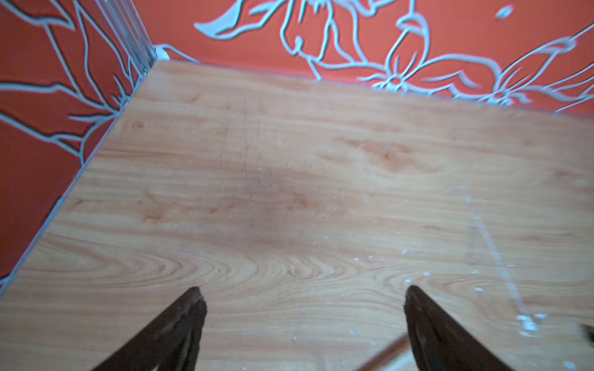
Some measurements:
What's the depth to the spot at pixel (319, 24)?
353 mm
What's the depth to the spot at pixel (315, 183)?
301 mm
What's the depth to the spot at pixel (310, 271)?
243 mm
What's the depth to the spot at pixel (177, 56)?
398 mm
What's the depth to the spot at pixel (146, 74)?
391 mm
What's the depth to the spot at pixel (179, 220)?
257 mm
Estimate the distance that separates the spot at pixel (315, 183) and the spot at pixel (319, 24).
258 mm
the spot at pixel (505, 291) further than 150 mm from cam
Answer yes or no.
yes
